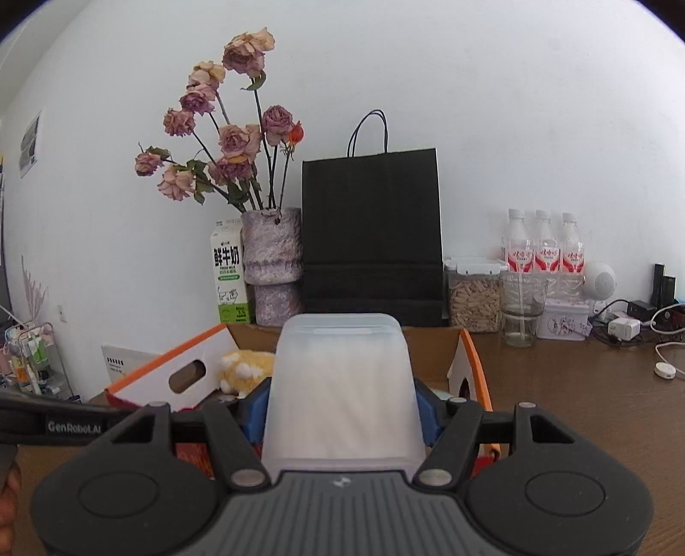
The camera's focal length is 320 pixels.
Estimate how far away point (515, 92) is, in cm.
48.9
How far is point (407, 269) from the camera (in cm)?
54.1
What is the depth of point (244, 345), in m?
0.444
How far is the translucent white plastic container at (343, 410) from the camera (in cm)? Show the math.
Real size ~ 4.8 cm
Opposite edges: (269, 397), (416, 397)
Apparent size = 416 - 269 = 147 px
Depth = focal length * real size / apparent size = 320 * 4.8 / 147 = 10.4 cm
